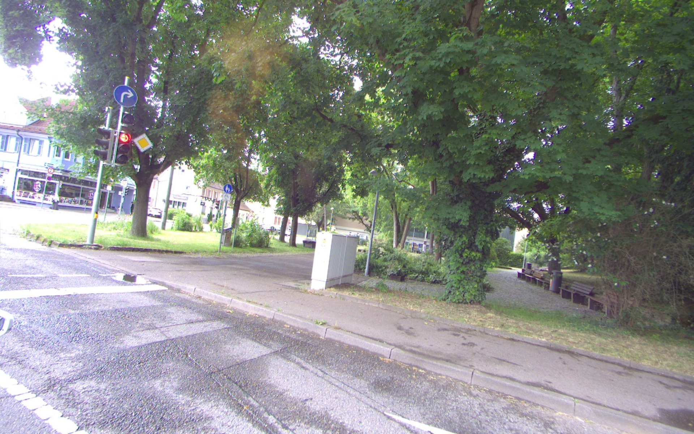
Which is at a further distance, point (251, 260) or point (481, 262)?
point (251, 260)

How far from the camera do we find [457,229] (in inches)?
340

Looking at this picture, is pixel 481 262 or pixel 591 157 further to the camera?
pixel 481 262

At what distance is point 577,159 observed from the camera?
630 centimetres

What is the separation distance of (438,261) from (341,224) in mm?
50848

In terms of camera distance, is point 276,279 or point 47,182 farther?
point 47,182

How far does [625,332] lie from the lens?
24.9 feet

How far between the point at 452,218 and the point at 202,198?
189 feet

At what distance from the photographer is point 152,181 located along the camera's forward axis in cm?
1561

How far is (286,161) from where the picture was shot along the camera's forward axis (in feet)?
70.0

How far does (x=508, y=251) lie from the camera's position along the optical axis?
140 ft

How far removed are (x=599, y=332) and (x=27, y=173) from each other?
48754mm

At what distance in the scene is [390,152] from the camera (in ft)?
33.0

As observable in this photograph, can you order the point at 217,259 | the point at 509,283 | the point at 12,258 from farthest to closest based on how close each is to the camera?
the point at 509,283 > the point at 217,259 > the point at 12,258

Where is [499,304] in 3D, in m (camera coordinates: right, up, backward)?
(4.32, -2.14, -10.20)

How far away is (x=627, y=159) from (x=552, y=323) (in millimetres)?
3643

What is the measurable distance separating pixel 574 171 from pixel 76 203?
1838 inches

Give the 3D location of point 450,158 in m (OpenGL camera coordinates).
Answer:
(1.99, 1.27, -6.93)

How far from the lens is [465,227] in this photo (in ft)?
28.3

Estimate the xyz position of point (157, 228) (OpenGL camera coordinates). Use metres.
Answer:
(-12.19, -0.09, -22.76)

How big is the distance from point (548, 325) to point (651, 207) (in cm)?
300

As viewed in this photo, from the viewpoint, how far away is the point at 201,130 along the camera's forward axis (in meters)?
14.2

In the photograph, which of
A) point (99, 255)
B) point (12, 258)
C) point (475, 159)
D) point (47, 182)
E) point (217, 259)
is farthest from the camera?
point (47, 182)
